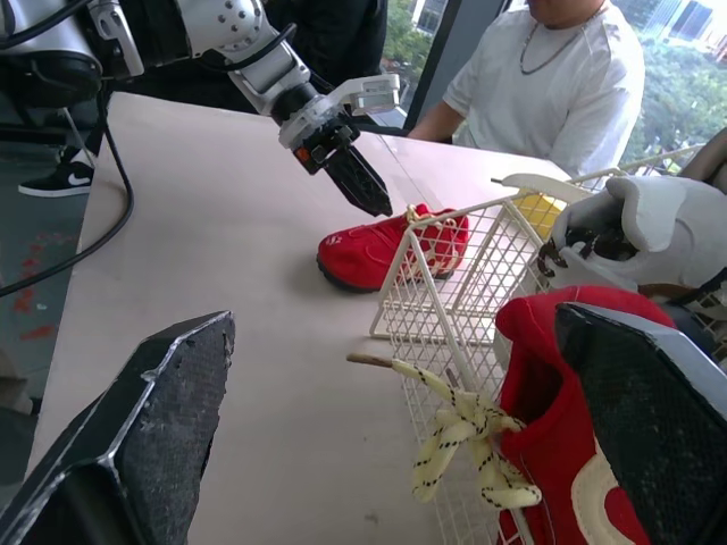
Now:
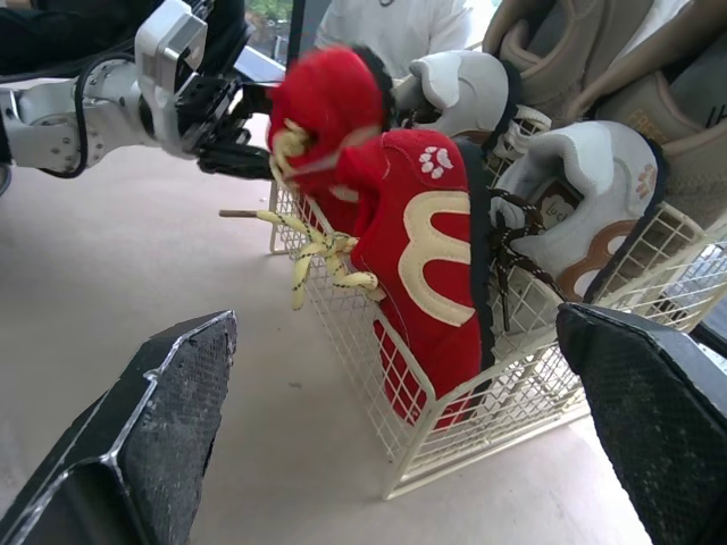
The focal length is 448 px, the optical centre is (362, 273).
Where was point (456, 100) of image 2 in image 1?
[664, 246]
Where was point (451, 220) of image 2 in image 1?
hidden
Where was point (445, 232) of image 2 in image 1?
hidden
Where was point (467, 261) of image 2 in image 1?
hidden
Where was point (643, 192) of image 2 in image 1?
out of view
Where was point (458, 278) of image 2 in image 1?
hidden
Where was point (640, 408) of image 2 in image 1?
on the gripper
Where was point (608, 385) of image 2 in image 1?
on the gripper
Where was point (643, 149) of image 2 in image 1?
out of view
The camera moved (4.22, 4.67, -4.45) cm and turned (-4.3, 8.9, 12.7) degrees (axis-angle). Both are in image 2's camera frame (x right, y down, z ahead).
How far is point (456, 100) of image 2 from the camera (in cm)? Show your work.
In image 1: (664, 246)
Lens distortion: small
Without the rotation = (664, 246) rotated by (4.3, -8.9, -12.7) degrees = (560, 162)
Disparity in x = 560 − 456 = 104 px
Pixels from centre = 560 − 362 = 198 px
Depth = (focal length × move right − pixels from centre × move ahead) / disparity = (448 × 4.22 − 198 × (-4.45)) / 104 = (1890.56 − (-881.1)) / 104 = 2771.66 / 104 = 26.7 cm
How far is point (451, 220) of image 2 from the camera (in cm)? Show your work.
In image 1: hidden, so can't triangulate
Depth by eye ≈ 20.8 cm
